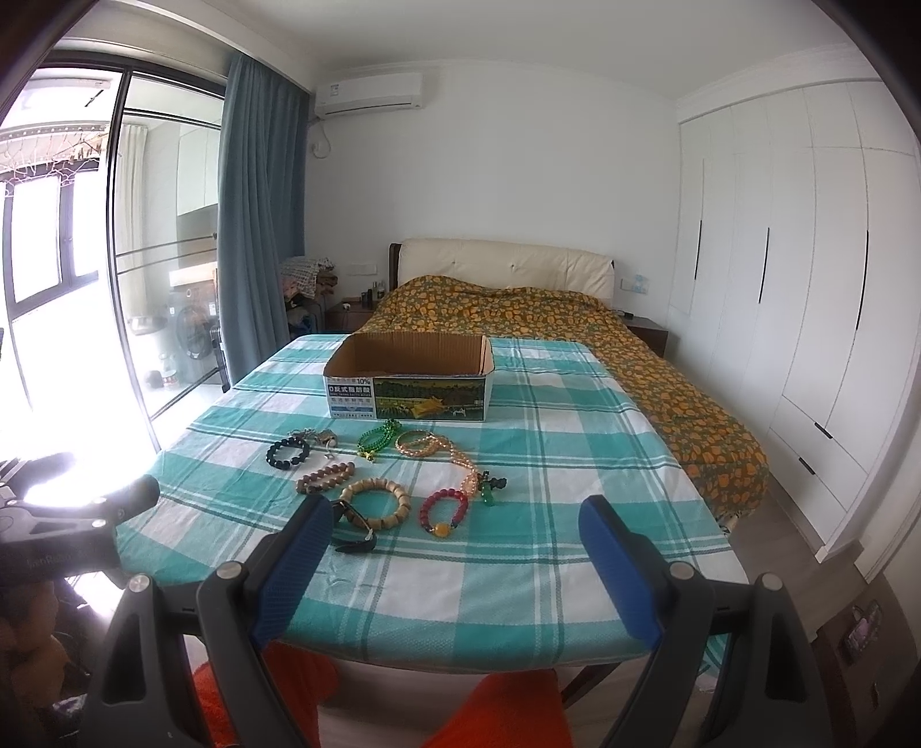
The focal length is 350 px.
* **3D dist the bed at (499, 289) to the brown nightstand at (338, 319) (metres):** 1.289
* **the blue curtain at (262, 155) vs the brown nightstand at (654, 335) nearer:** blue curtain
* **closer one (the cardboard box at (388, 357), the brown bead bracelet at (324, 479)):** brown bead bracelet
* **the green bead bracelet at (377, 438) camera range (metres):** 0.553
